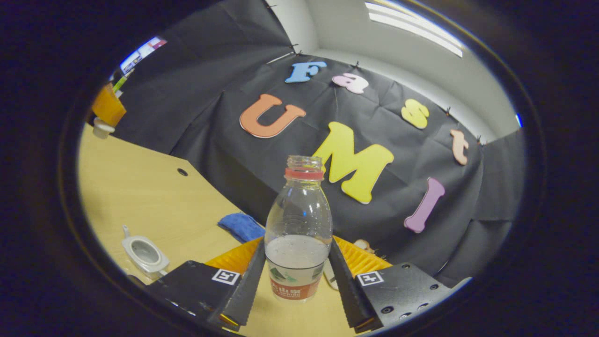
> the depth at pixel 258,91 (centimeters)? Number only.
85.3
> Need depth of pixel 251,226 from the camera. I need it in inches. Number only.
16.6
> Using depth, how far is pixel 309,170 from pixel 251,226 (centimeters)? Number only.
36.9
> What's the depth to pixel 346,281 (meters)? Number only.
0.074
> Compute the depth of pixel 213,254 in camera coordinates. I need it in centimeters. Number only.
23.8
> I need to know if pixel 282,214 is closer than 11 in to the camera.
Yes.
